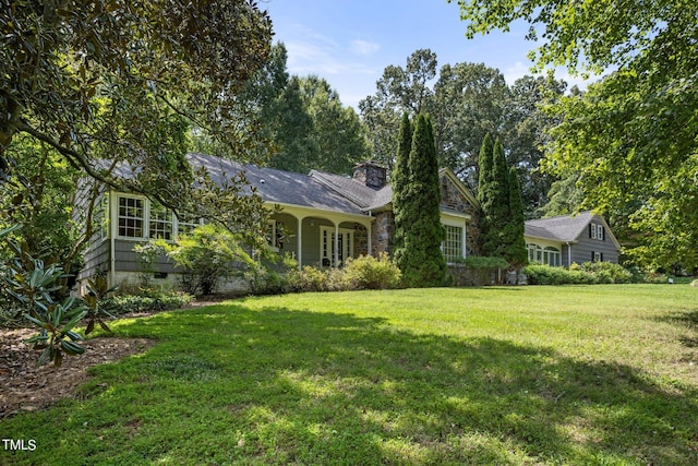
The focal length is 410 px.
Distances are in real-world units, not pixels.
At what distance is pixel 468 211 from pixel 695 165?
13242mm

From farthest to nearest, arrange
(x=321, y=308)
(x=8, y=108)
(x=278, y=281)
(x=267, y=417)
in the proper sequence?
1. (x=278, y=281)
2. (x=321, y=308)
3. (x=267, y=417)
4. (x=8, y=108)

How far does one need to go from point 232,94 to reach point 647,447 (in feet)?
15.8

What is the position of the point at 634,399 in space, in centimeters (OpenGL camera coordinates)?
(233, -136, -333)

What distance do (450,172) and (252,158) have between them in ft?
49.9

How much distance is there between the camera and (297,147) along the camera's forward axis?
28.2 meters

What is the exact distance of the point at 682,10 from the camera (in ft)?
18.1

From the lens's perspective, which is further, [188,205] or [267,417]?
[188,205]

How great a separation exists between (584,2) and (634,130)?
7.96ft

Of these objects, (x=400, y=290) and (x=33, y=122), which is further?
(x=400, y=290)

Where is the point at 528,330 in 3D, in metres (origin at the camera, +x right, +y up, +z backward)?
(2.58, -1.39, -5.87)

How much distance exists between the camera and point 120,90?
153 inches

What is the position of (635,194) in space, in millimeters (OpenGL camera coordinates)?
(5049, 673, -7203)

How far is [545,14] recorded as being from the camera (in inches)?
253

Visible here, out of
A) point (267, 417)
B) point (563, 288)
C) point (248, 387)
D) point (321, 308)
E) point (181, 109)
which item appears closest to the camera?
point (267, 417)

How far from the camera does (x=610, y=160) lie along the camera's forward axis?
525 cm

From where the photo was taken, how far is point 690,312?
800 cm

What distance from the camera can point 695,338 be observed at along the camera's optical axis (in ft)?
18.1

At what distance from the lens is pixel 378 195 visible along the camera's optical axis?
59.6 feet

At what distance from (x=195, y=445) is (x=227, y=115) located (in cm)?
309

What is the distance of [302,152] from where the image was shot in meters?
28.5

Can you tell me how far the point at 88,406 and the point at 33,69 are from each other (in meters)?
2.35

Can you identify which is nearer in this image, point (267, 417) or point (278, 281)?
point (267, 417)
